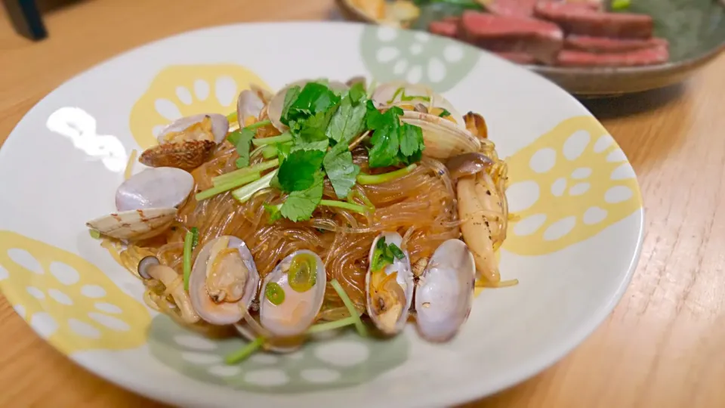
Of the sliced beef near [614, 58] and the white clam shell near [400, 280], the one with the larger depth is the sliced beef.
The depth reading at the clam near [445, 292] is 26 cm.
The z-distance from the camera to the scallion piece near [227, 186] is 28 cm.
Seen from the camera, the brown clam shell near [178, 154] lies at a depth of 30 cm.
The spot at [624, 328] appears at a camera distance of 28 cm.
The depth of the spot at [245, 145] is 29 cm.
